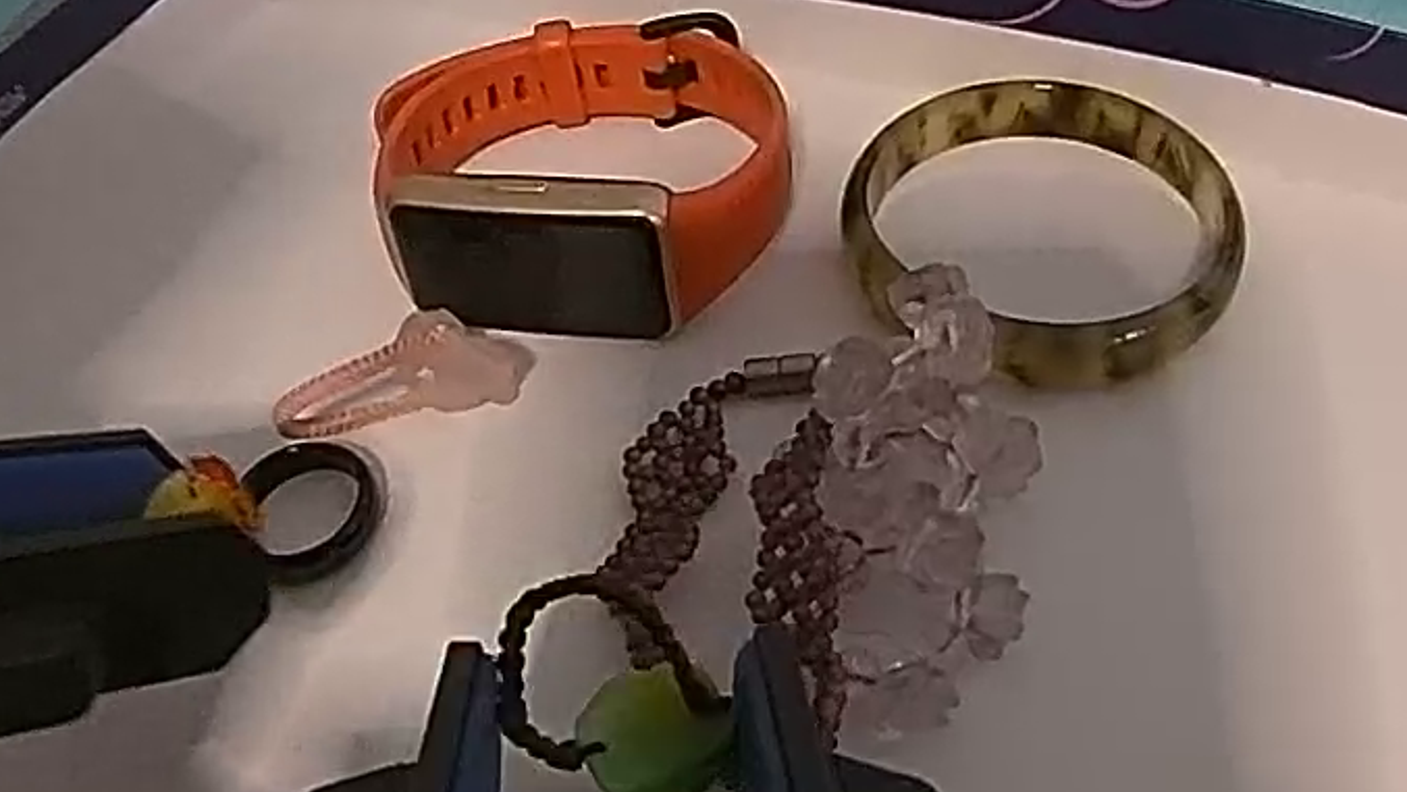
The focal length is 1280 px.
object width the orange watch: 6 cm
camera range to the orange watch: 18 cm
